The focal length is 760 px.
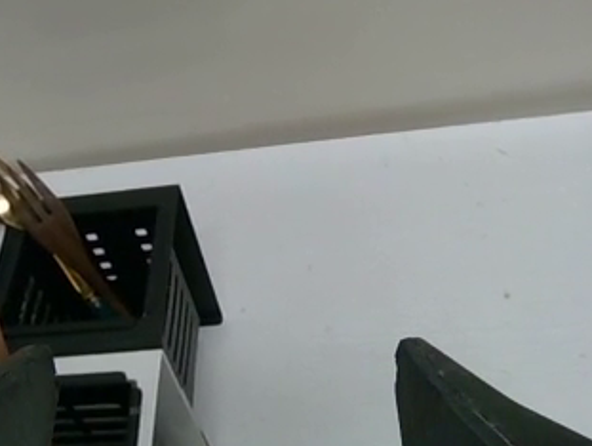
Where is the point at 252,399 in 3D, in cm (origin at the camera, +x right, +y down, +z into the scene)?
(-2.8, 11.1, 46.7)

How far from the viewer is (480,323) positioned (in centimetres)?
48.5

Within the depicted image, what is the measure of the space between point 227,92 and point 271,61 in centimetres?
4.4

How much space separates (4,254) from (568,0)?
1.378 feet

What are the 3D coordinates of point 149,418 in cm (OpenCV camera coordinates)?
(-6.3, 8.4, 31.9)

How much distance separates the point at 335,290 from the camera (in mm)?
516

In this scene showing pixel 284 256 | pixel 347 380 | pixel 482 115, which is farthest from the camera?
pixel 482 115

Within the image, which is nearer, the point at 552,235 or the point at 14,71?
the point at 552,235

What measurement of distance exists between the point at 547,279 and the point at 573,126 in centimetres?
15.2

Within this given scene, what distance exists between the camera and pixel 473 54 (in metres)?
0.582

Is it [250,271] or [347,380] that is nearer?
[347,380]

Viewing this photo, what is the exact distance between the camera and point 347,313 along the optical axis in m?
0.502

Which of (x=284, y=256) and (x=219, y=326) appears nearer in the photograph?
(x=219, y=326)

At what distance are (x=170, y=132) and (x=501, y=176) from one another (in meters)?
0.264

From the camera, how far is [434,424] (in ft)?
0.381

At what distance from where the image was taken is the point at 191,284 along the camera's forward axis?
46.6 centimetres

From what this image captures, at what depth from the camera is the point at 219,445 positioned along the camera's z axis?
448mm

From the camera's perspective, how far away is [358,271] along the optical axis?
1.723 feet

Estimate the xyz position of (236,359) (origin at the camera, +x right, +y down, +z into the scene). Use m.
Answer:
(-0.039, 0.089, 0.488)

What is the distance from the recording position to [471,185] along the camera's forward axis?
565 mm

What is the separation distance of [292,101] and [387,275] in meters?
0.171

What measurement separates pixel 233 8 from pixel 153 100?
103 millimetres

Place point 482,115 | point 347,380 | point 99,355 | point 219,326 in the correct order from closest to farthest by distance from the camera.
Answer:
point 99,355 < point 347,380 < point 219,326 < point 482,115
